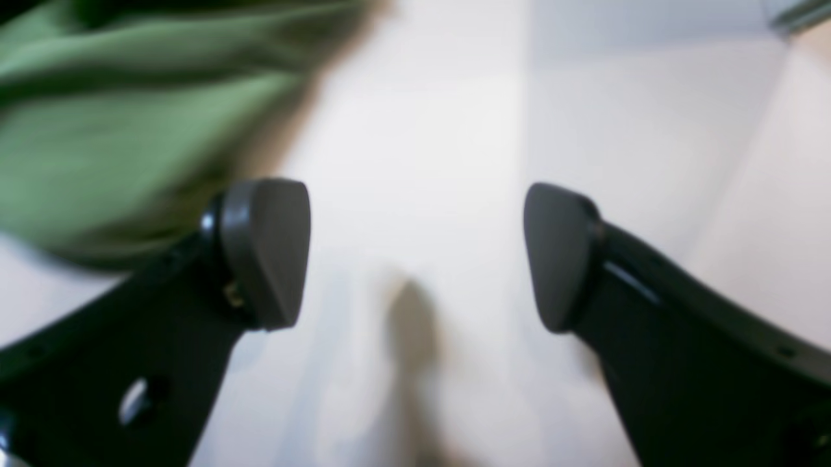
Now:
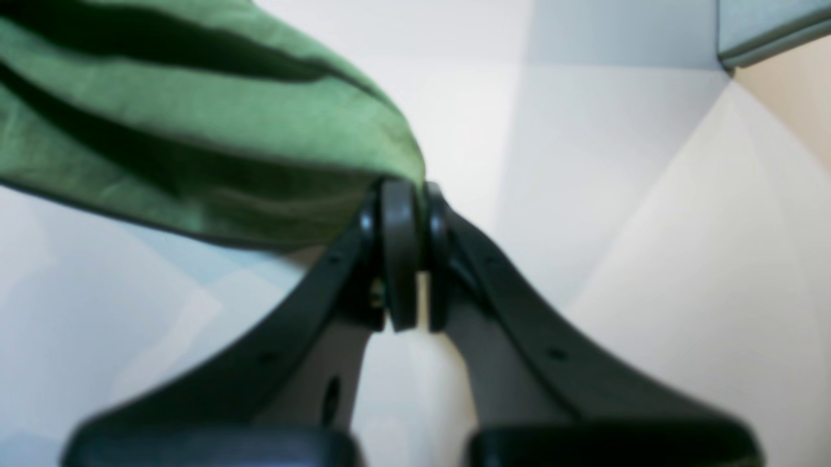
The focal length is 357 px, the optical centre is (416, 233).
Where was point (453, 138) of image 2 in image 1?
[454, 179]
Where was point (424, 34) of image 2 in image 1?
[405, 57]
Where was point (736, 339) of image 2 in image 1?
out of view
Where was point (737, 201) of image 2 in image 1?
out of view
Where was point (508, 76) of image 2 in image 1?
[518, 86]
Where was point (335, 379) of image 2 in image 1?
on the gripper
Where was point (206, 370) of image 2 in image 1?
on the gripper
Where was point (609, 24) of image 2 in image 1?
out of view
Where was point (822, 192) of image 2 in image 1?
out of view
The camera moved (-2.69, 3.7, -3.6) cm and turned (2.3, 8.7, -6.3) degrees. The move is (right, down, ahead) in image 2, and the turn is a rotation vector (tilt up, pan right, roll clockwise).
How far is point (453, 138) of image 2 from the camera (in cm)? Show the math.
Match in image 1: (454, 179)
Lens distortion: small
Without the rotation = (454, 179) rotated by (-2.3, -8.7, 6.3) degrees = (405, 195)
Parallax in y = 195 − 138 = 57 px
Pixels from centre = 195 − 233 = -38 px
Depth = (focal length × move down − pixels from centre × move ahead) ÷ parallax = (357 × 3.7 − (-38) × (-3.6)) ÷ 57 = (1320.9 − 136.8) ÷ 57 = 1184.1 ÷ 57 = 20.8 cm
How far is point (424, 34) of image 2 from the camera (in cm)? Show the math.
Match in image 1: (405, 57)
Lens distortion: small
Without the rotation = (405, 57) rotated by (-2.3, -8.7, 6.3) degrees = (370, 69)
Parallax in x = 370 − 424 = -54 px
Pixels from centre = 370 − 416 = -46 px
Depth = (focal length × move right − pixels from centre × move ahead) ÷ parallax = (357 × (-2.69) − (-46) × (-3.6)) ÷ (-54) = (-960.33 − 165.6) ÷ (-54) = -1125.93 ÷ (-54) = 20.9 cm
